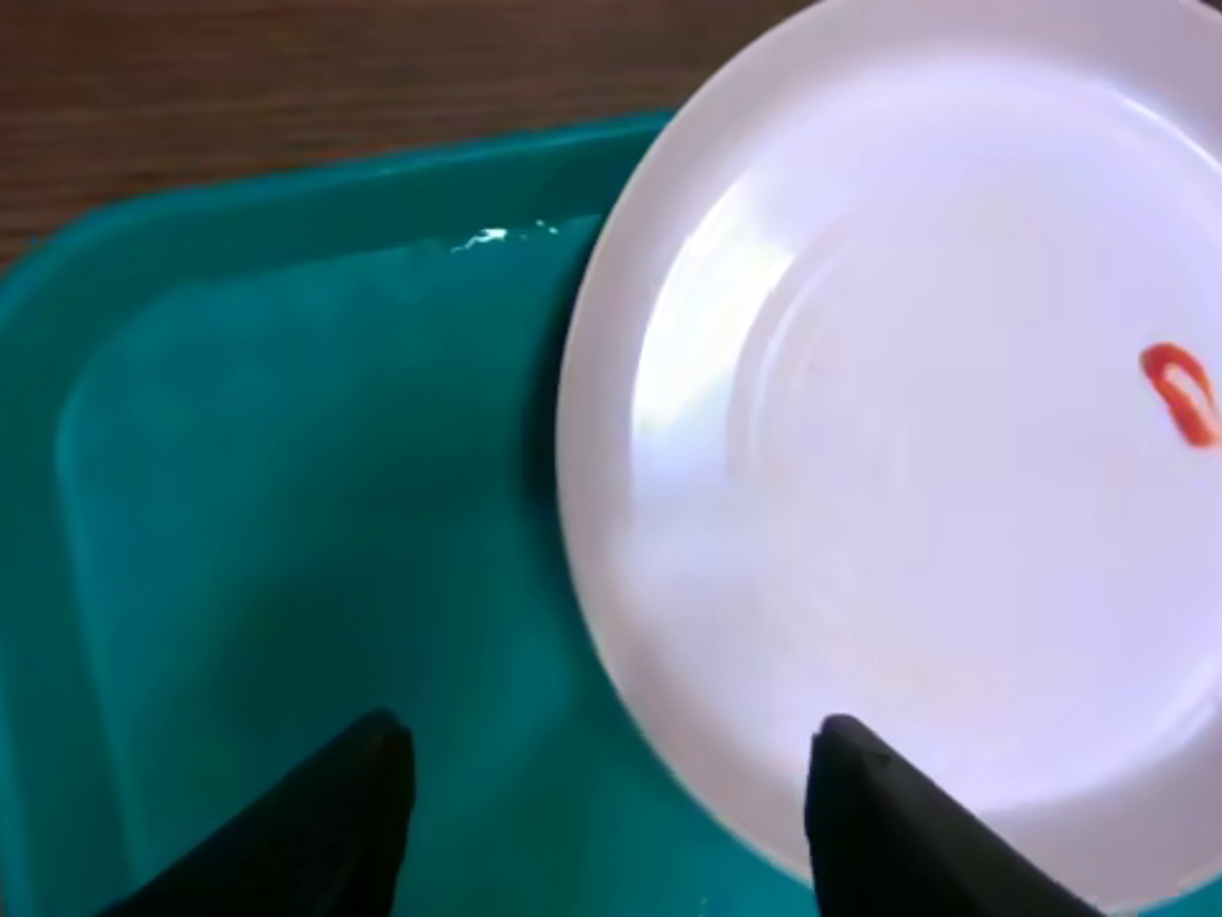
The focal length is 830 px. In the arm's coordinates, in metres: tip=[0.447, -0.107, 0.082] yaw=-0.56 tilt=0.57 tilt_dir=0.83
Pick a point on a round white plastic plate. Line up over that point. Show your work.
Round white plastic plate: pixel (933, 523)
Spot straight below the gripper: (561, 657)
Gap right in the image ≈ 0.083 m
Gap up in the image ≈ 0.030 m
Image right, in the arm's axes = (cos(yaw), sin(yaw)) = (cos(-0.56), sin(-0.56)) = (0.847, -0.531)
Image up, in the arm's axes = (-sin(yaw), cos(yaw)) = (0.531, 0.847)
Move = gap right · image right + gap up · image up = 0.083 · (0.847, -0.531) + 0.030 · (0.531, 0.847) = (0.086, -0.019) m
Target = tip + move = (0.447, -0.107) + (0.086, -0.019) = (0.533, -0.126) m
Distance to move = √(0.086² + (-0.019)²) = 0.088 m
Lined up before the move (within 0.02 m)? 0.088 ≥ 0.02, so no
